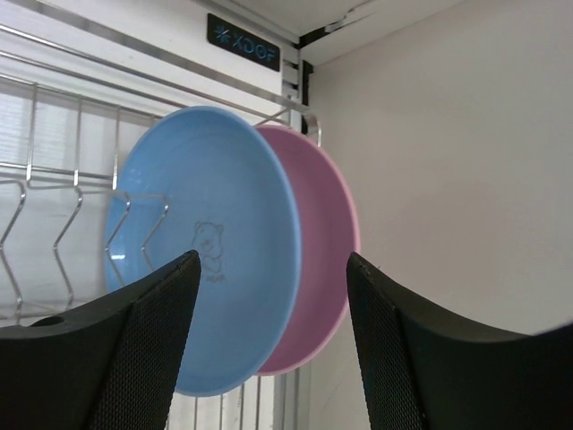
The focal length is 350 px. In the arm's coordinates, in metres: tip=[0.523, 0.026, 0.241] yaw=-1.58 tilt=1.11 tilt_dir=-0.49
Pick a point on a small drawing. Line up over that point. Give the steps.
Small drawing: at (208, 239)
Spot straight below the gripper: (127, 244)
Offset right in the picture ≈ 0.038 m
Offset up in the picture ≈ 0.004 m
Picture right, in the arm's axes = (cos(yaw), sin(yaw)) = (cos(-1.58), sin(-1.58)) = (-0.009, -1.000)
Picture up, in the arm's axes = (-sin(yaw), cos(yaw)) = (1.000, -0.009)
Move = offset right × picture right + offset up × picture up = 0.038 × (-0.009, -1.000) + 0.004 × (1.000, -0.009) = (0.004, -0.038) m
Goal = tip + move = (0.523, 0.026) + (0.004, -0.038) = (0.527, -0.012) m
Length of the move = √(0.004² + (-0.038)²) = 0.038 m
Already lined up (within 0.02 m)? 0.038 ≥ 0.02, so no
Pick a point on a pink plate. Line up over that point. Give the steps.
Pink plate: at (327, 210)
Spot straight below the gripper: (127, 244)
Offset right in the picture ≈ 0.097 m
Offset up in the picture ≈ 0.026 m
Picture right, in the arm's axes = (cos(yaw), sin(yaw)) = (cos(-1.58), sin(-1.58)) = (-0.009, -1.000)
Picture up, in the arm's axes = (-sin(yaw), cos(yaw)) = (1.000, -0.009)
Move = offset right × picture right + offset up × picture up = 0.097 × (-0.009, -1.000) + 0.026 × (1.000, -0.009) = (0.025, -0.097) m
Goal = tip + move = (0.523, 0.026) + (0.025, -0.097) = (0.548, -0.071) m
Length of the move = √(0.025² + (-0.097)²) = 0.100 m
Already lined up (within 0.02 m)? 0.100 ≥ 0.02, so no
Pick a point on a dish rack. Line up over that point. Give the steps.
Dish rack: at (68, 138)
Spot straight below the gripper: (127, 244)
Offset right in the picture ≈ -0.036 m
Offset up in the picture ≈ 0.087 m
Picture right, in the arm's axes = (cos(yaw), sin(yaw)) = (cos(-1.58), sin(-1.58)) = (-0.009, -1.000)
Picture up, in the arm's axes = (-sin(yaw), cos(yaw)) = (1.000, -0.009)
Move = offset right × picture right + offset up × picture up = -0.036 × (-0.009, -1.000) + 0.087 × (1.000, -0.009) = (0.087, 0.035) m
Goal = tip + move = (0.523, 0.026) + (0.087, 0.035) = (0.610, 0.061) m
Length of the move = √(0.087² + 0.035²) = 0.094 m
Already lined up (within 0.02 m)? 0.094 ≥ 0.02, so no
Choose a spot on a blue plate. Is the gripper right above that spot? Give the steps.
Blue plate: at (221, 178)
Spot straight below the gripper: (127, 244)
Offset right in the picture ≈ 0.040 m
Offset up in the picture ≈ 0.049 m
Picture right, in the arm's axes = (cos(yaw), sin(yaw)) = (cos(-1.58), sin(-1.58)) = (-0.009, -1.000)
Picture up, in the arm's axes = (-sin(yaw), cos(yaw)) = (1.000, -0.009)
Move = offset right × picture right + offset up × picture up = 0.040 × (-0.009, -1.000) + 0.049 × (1.000, -0.009) = (0.049, -0.040) m
Goal = tip + move = (0.523, 0.026) + (0.049, -0.040) = (0.572, -0.014) m
Length of the move = √(0.049² + (-0.040)²) = 0.063 m
Lined up (within 0.02 m)? 0.063 ≥ 0.02, so no
